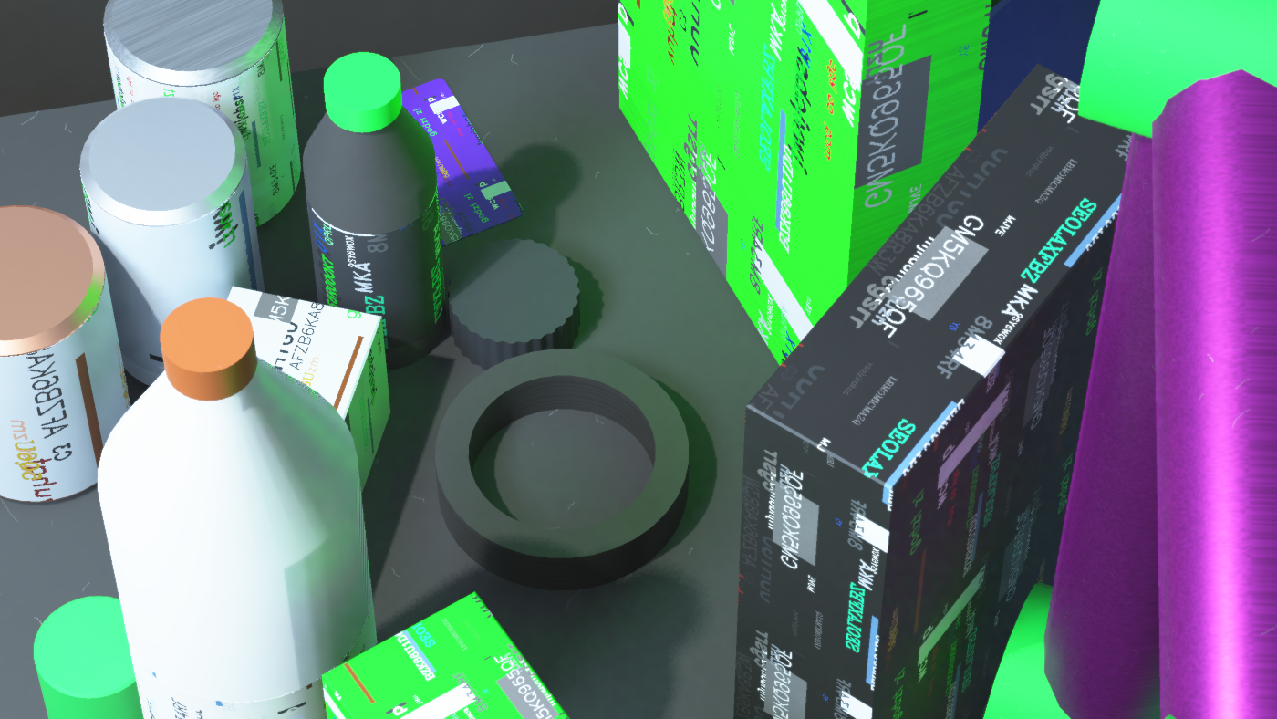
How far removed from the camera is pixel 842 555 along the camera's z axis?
1283mm

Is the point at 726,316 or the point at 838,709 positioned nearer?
the point at 838,709

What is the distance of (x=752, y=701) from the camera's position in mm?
1396

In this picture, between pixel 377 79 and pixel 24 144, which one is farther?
pixel 24 144

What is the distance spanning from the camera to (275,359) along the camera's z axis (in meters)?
1.530

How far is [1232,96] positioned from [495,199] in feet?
2.115

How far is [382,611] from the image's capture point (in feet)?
5.057

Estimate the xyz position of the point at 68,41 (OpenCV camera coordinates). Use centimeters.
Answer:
(-31.2, -17.4, 210.6)

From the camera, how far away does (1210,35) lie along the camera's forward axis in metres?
1.062

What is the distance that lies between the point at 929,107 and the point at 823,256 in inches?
4.07

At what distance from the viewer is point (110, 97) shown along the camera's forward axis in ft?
7.053

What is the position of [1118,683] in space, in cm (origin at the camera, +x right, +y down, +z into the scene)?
(16.4, 11.0, 130.9)

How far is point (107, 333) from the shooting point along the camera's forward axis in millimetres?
1521

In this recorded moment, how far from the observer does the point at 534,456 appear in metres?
1.586

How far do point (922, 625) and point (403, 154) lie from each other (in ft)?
1.020

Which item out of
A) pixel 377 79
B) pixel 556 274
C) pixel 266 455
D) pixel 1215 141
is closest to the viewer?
pixel 1215 141

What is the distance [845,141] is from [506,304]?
0.732 ft
